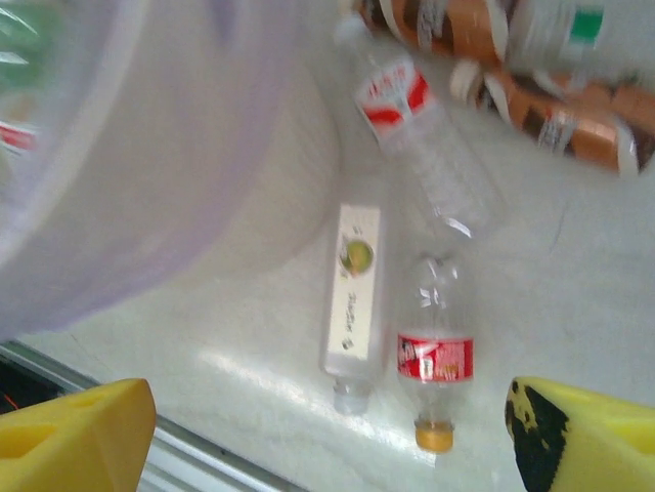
Prompt: If you index the photo as a matrix with rows counted from the top, does the pale-labelled bottle located at <352, 288> sit in an earlier row than the orange cap located at <434, 438>?
(A) no
(B) yes
Response: B

Prompt: Measuring distance in pixels from the image's bottom edge, which of the orange cap located at <434, 438> or the pale-labelled bottle located at <352, 288> is farther?
(A) the orange cap
(B) the pale-labelled bottle
Response: B

